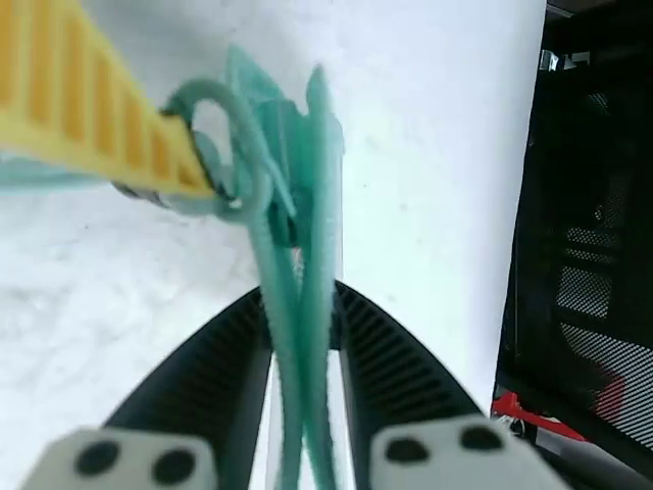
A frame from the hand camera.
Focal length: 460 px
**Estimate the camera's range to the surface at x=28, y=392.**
Approx. 204 mm

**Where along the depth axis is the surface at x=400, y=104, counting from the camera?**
Approx. 317 mm

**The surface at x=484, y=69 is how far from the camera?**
Approx. 364 mm

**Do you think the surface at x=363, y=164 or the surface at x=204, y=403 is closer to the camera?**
The surface at x=204, y=403

